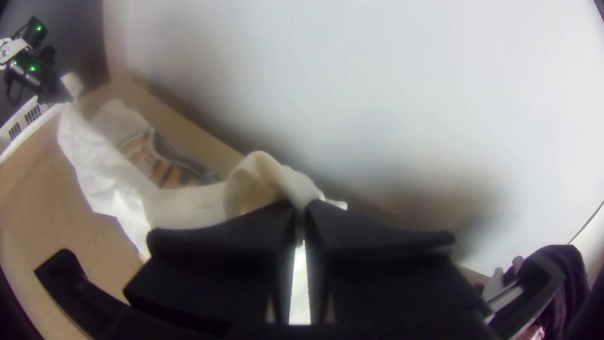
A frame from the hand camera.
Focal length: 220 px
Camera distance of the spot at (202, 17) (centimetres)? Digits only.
39.1
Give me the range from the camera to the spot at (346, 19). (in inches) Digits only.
11.4
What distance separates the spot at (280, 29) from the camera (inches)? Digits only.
13.6
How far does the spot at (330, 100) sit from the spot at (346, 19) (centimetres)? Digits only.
14.8
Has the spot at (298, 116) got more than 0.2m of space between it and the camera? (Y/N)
Y
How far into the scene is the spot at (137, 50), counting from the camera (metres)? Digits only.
0.577
